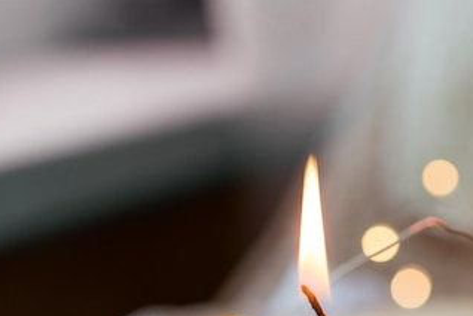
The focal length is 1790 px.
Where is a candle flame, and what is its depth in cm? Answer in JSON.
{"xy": [313, 236], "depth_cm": 33.3}
